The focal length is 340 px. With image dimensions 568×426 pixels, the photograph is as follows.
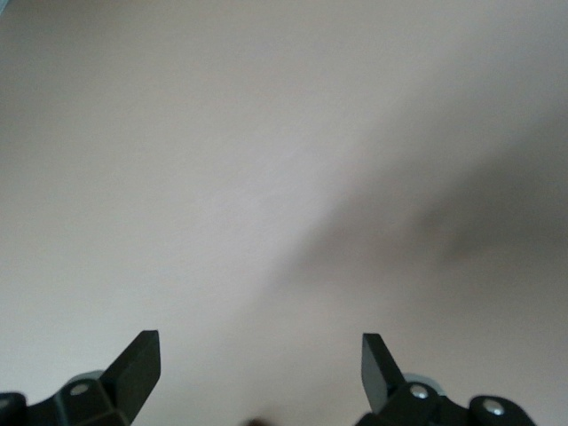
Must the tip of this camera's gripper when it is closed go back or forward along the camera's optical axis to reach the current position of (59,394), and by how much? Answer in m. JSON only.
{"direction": "back", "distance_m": 0.062}

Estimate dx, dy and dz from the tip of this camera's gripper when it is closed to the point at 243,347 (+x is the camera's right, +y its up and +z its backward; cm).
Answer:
(-2.4, -5.0, -11.8)

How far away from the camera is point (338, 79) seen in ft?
0.77

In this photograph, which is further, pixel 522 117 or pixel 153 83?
pixel 153 83

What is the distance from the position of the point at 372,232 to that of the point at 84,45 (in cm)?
26.8

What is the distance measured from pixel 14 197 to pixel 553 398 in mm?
459

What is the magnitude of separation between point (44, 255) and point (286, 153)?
24.3 centimetres

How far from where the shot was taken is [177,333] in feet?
0.96

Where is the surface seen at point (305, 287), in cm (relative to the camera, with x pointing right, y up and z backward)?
(1.5, -5.6, -26.2)

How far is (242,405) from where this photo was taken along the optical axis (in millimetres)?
290

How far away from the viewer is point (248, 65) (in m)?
0.25

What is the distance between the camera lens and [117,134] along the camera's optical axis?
0.907ft

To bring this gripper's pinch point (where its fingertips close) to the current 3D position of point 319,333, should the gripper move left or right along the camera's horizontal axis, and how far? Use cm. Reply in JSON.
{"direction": "right", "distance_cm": 3.7}

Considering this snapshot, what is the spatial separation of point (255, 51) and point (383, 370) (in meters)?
0.22

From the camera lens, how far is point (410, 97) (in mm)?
226

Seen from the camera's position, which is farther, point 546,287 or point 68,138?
point 68,138

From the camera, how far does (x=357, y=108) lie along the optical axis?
9.24 inches

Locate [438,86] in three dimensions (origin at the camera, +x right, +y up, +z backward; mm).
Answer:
(99, 83, -222)

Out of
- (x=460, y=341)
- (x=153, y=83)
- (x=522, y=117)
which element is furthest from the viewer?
(x=153, y=83)

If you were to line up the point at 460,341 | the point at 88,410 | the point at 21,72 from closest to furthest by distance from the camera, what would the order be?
1. the point at 88,410
2. the point at 460,341
3. the point at 21,72

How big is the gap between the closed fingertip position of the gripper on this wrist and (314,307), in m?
0.10

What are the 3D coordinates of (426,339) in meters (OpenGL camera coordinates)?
(0.102, -0.091, -0.248)

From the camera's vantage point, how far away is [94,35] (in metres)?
0.27

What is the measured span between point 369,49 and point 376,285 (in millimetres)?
164

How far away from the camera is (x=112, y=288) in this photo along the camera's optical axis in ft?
0.99

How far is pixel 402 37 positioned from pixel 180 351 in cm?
29.7
